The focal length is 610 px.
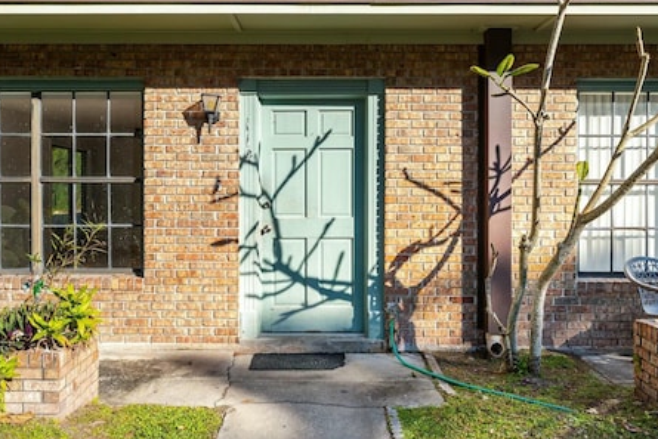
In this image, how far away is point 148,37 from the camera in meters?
5.59

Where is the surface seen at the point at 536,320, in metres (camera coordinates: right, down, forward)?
(1.59, 0.77, 4.77)

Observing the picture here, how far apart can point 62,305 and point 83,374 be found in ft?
1.69

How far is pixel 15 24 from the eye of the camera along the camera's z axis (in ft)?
17.5

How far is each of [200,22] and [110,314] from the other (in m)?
2.80

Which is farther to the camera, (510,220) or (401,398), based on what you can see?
(510,220)

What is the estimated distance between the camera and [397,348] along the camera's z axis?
5.68 meters

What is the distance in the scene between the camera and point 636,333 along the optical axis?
4483 millimetres

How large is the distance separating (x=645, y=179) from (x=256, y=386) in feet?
13.5

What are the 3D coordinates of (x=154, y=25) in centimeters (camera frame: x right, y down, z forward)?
(-157, -174, 540)

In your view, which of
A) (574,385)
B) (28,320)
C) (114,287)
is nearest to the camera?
(28,320)

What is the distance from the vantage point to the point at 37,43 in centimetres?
559

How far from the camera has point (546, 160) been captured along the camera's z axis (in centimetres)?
573

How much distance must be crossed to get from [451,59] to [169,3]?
8.46 ft

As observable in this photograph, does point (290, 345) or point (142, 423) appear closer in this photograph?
point (142, 423)

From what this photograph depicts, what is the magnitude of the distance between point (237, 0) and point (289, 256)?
93.0 inches

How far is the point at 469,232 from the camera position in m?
5.74

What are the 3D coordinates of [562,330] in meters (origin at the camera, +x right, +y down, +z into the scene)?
(2.17, 1.03, 5.79)

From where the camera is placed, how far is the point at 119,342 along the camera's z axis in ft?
18.7

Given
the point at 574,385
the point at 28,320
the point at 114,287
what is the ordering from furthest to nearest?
the point at 114,287 → the point at 574,385 → the point at 28,320

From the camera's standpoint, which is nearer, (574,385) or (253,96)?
(574,385)

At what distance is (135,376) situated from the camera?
192 inches

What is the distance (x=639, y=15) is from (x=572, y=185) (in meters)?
1.55
